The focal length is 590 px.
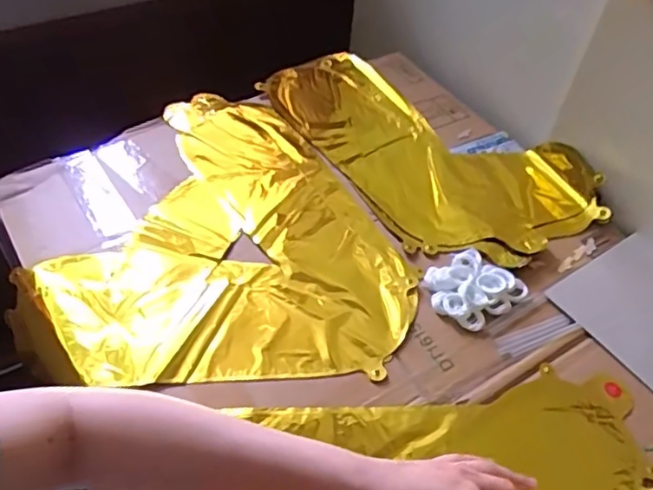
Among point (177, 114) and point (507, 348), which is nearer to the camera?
point (507, 348)

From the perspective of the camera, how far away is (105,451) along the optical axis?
379 millimetres

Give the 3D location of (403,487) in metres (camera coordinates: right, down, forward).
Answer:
(0.051, 0.161, 0.383)

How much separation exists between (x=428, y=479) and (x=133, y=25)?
960mm

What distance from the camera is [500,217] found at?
65.6cm

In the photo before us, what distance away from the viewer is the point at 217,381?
50.3 centimetres

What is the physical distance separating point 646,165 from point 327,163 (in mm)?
354

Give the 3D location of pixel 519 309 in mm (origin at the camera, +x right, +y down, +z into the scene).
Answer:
(188, 63, 573)

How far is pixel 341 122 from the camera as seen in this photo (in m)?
0.75

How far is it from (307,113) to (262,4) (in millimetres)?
488

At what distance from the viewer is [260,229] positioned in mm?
611

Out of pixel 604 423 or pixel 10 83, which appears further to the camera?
pixel 10 83

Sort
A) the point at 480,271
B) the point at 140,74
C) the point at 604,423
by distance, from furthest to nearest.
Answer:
the point at 140,74, the point at 480,271, the point at 604,423

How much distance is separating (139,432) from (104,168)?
1.286ft

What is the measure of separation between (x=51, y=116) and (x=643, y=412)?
1126mm

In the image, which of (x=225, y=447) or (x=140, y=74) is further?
(x=140, y=74)

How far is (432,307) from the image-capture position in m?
0.57

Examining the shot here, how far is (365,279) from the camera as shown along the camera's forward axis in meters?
0.59

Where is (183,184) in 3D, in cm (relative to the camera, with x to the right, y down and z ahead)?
(-15.7, -6.6, 65.3)

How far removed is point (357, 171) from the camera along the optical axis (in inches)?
27.25

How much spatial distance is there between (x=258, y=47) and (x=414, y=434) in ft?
3.15

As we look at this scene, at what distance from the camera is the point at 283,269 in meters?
0.59

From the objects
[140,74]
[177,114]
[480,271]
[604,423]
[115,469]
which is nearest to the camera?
[115,469]
